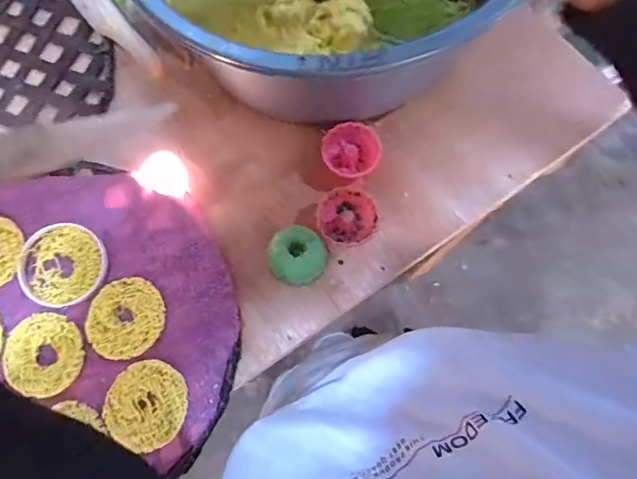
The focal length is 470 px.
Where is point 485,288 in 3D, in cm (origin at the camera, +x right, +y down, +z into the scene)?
(47.3, 13.7, 142.2)

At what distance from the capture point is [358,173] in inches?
20.49

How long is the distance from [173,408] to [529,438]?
0.314 m

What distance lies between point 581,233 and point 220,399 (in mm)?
1326

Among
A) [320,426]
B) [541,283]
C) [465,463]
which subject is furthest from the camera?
[541,283]

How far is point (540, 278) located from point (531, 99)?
100.7 cm

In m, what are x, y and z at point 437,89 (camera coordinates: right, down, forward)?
(0.133, -0.171, 0.550)

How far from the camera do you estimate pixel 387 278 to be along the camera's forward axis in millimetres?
495

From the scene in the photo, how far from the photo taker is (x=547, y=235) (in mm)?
1472

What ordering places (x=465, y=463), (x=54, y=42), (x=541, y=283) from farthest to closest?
1. (x=541, y=283)
2. (x=54, y=42)
3. (x=465, y=463)

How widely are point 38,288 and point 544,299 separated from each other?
1340mm

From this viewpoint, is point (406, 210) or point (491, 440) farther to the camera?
point (406, 210)

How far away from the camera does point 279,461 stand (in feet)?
1.079

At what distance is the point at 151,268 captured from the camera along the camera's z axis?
0.479 meters

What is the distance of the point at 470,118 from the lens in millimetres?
548

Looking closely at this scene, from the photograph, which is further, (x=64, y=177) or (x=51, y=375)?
(x=64, y=177)

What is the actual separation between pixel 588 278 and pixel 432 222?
1.117m

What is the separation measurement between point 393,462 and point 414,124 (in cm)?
37.6

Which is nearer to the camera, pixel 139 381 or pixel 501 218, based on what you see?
pixel 139 381

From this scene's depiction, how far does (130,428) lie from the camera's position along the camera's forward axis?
17.15 inches

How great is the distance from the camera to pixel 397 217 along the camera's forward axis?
0.509 meters

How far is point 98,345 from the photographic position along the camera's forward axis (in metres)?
0.452

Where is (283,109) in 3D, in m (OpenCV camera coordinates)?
(-0.041, -0.151, 0.541)
